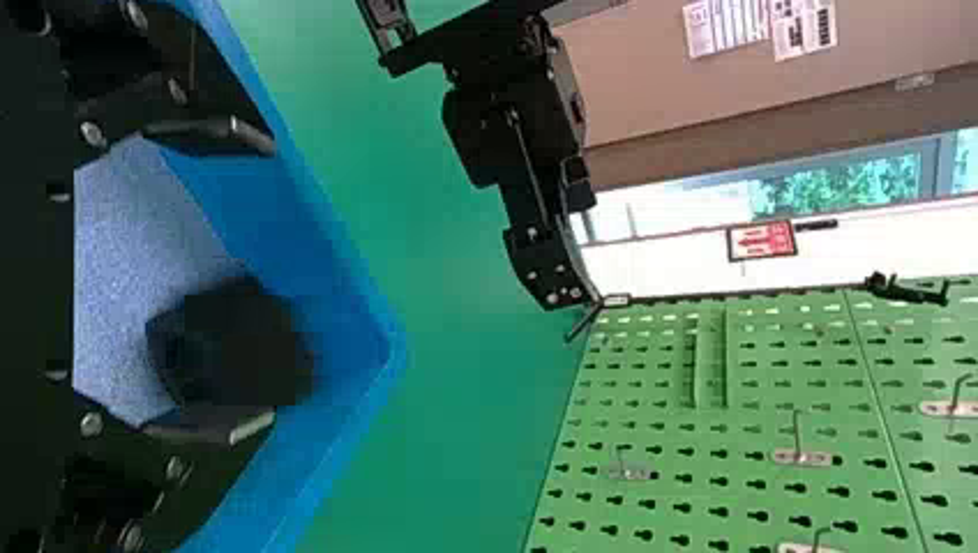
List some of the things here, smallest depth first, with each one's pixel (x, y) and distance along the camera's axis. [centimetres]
- black object: [236, 342]; 33.7 cm
- green pegboard: [755, 422]; 79.9 cm
- black object: [877, 284]; 82.3 cm
- black object: [819, 224]; 131.6 cm
- red sign: [776, 238]; 134.5 cm

